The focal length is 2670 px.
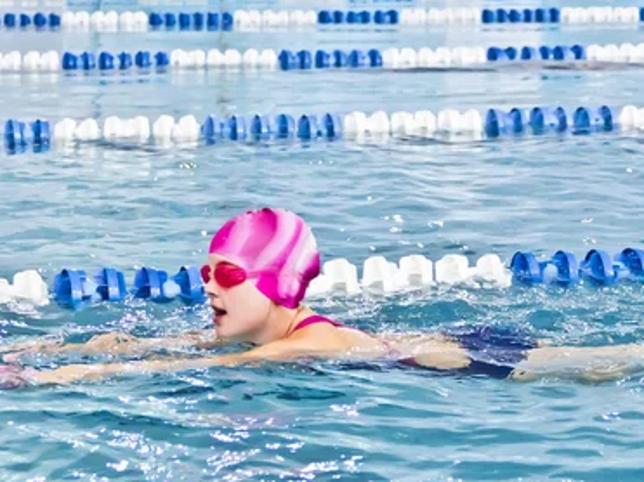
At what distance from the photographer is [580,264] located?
904 cm

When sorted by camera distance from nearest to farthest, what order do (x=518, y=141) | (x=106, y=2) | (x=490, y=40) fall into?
(x=518, y=141)
(x=490, y=40)
(x=106, y=2)

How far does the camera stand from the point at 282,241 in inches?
271

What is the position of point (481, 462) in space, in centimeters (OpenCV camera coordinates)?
(36, 50, 597)

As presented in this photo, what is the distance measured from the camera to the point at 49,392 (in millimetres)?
6719

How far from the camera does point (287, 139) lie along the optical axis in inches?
536

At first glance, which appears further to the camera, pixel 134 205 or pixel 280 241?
pixel 134 205

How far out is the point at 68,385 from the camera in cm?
678

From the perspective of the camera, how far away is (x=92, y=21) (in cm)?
2314

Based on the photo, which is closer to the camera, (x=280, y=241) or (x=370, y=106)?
(x=280, y=241)

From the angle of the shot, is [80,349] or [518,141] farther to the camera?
[518,141]

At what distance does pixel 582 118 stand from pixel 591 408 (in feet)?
25.3

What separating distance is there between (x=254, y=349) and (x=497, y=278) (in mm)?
2089

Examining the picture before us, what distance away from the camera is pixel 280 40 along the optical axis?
69.7ft

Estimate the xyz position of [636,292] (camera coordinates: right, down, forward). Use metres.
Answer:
(1.02, 0.17, 8.69)

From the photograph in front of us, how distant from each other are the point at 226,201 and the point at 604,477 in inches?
211

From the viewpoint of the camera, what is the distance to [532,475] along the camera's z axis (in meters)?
5.84

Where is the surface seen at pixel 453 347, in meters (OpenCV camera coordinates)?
(0.36, 0.29, 7.19)

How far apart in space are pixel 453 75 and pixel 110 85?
251cm

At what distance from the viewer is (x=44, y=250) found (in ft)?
32.1

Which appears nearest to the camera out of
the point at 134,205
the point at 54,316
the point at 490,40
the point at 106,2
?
the point at 54,316

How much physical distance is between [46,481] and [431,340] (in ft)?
5.69

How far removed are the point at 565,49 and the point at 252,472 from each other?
47.4 feet
